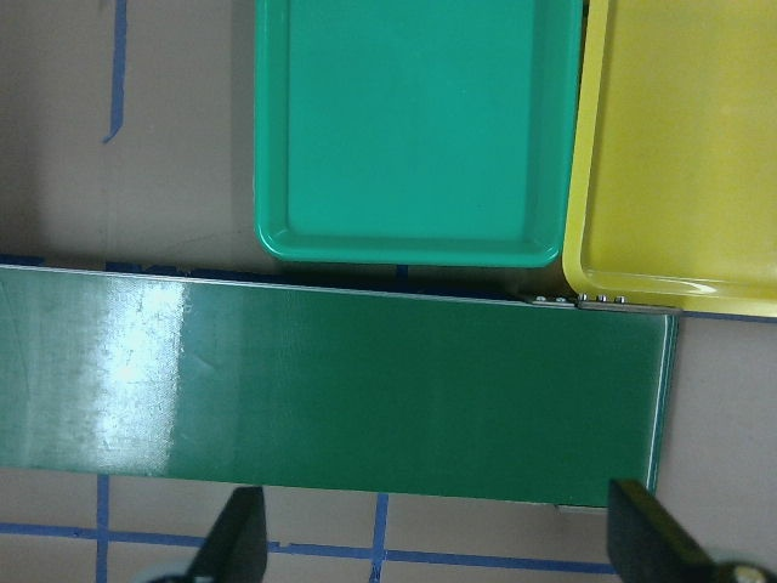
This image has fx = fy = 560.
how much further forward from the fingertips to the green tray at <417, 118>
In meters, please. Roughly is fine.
0.32

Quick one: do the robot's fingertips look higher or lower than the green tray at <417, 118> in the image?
lower

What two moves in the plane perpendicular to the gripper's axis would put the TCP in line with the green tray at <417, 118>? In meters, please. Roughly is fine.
right 0.01 and up 0.17

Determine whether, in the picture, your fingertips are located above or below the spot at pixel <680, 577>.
above

